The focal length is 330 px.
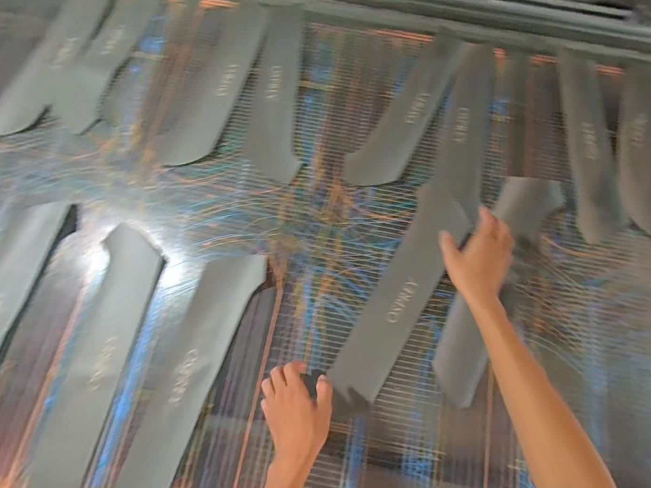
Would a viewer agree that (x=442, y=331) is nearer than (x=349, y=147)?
Yes

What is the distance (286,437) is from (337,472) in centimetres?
16.4

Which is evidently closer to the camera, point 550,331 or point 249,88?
point 550,331

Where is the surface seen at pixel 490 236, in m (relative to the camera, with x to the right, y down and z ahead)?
(0.249, -0.011, 0.503)

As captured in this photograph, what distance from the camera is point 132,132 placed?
70.8 centimetres

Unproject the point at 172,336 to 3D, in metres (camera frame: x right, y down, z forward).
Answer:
(-0.265, 0.160, 0.572)

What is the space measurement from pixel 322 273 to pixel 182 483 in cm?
40.0

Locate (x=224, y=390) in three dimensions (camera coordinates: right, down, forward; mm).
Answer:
(-170, 247, 554)

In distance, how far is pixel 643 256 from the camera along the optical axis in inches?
25.60

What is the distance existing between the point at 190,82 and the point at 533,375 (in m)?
0.820

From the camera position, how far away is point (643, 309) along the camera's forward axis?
24.71 inches

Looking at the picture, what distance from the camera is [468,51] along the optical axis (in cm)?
74.9

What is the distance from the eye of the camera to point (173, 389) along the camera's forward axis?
0.548 meters

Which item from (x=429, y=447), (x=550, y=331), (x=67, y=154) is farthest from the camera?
(x=67, y=154)

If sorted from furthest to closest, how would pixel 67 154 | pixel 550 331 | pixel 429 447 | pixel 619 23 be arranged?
pixel 619 23
pixel 67 154
pixel 550 331
pixel 429 447

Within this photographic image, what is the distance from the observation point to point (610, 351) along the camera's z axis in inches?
23.57

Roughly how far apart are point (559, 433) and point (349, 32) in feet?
2.763

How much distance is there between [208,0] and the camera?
800 millimetres

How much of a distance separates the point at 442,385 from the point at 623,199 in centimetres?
52.6

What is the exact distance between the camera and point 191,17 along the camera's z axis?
0.788 m

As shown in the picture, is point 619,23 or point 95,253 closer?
point 95,253

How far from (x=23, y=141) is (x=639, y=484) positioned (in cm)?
130.9

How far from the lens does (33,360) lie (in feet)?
1.833
